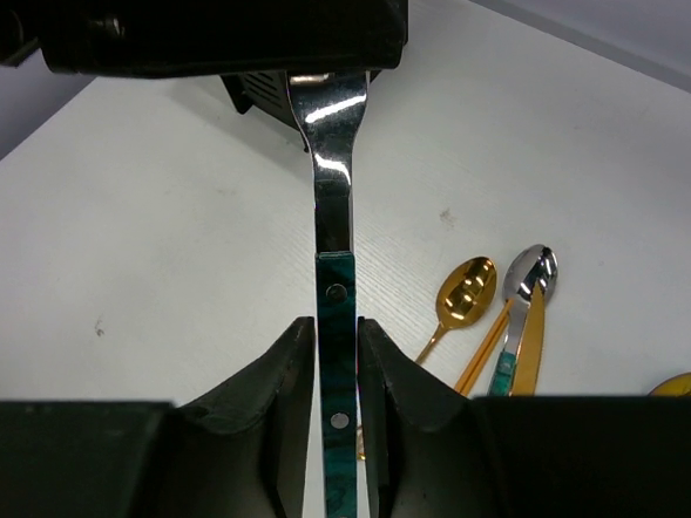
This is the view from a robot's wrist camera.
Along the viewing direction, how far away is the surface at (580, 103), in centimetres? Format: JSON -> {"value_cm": 48.0}
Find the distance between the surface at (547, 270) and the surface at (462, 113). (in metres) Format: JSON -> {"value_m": 0.200}
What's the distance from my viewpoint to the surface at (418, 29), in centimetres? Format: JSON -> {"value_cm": 55.2}
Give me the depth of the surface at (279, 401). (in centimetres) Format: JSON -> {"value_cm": 7.9}
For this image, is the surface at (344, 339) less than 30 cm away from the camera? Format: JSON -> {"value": true}
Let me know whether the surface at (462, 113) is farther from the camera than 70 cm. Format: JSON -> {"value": false}
